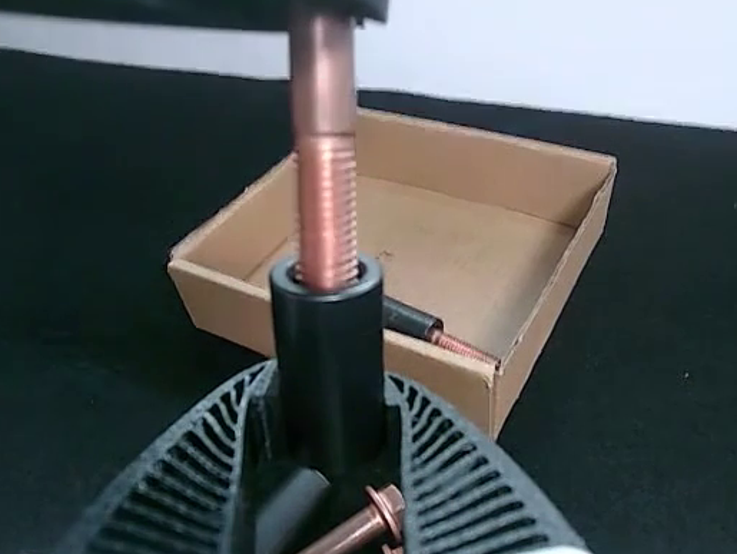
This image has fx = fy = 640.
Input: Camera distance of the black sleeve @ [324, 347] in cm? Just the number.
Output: 11.2
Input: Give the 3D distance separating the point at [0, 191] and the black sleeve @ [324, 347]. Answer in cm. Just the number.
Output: 41.5
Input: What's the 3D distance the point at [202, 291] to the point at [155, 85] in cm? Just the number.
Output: 34.3
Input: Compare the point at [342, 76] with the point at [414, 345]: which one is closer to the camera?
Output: point at [342, 76]
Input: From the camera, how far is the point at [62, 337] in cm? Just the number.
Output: 32.1
